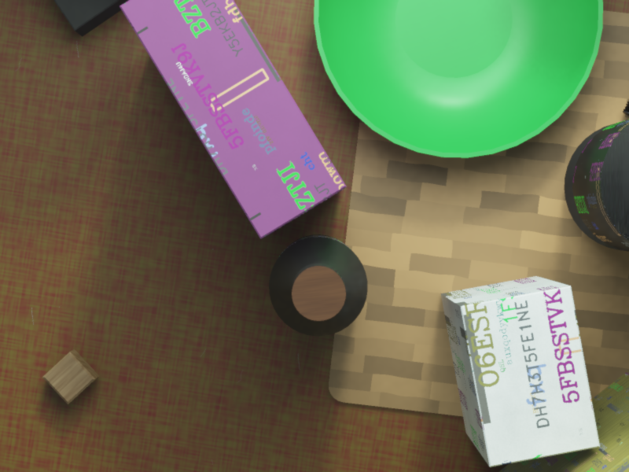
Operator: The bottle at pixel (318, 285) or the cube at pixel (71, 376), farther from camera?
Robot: the cube
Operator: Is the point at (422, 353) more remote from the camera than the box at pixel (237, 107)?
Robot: yep
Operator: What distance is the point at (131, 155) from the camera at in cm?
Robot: 122.5 cm
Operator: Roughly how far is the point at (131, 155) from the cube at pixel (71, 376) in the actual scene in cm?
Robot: 15.6 cm
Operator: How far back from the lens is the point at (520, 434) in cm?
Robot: 106.0 cm
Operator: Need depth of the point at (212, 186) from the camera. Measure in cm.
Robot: 122.5 cm
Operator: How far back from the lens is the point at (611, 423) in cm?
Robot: 111.4 cm
